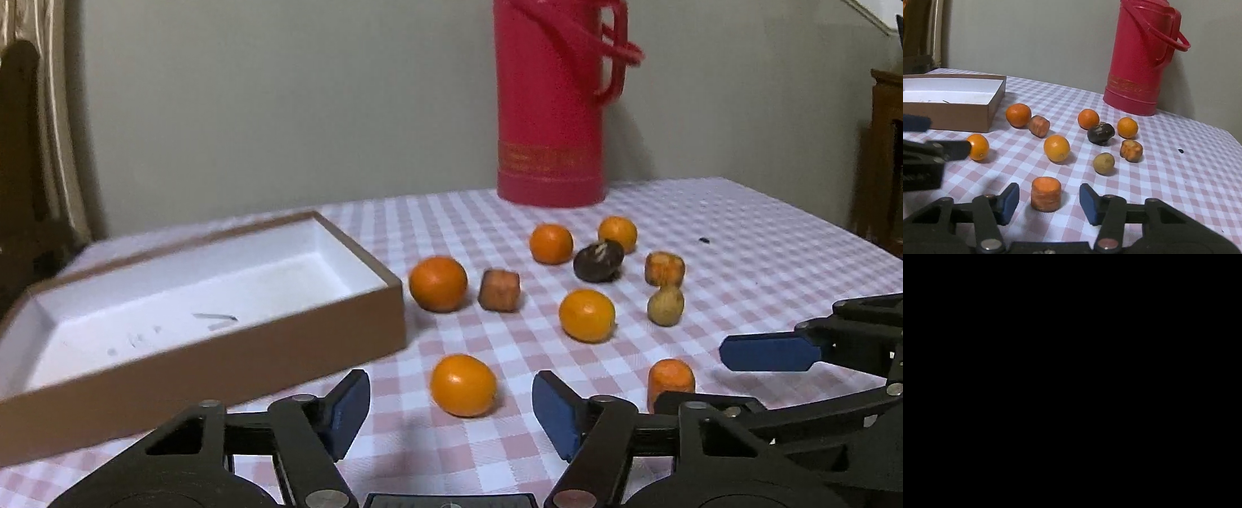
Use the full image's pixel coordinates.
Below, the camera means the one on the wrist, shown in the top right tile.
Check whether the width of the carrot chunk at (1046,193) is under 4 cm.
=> yes
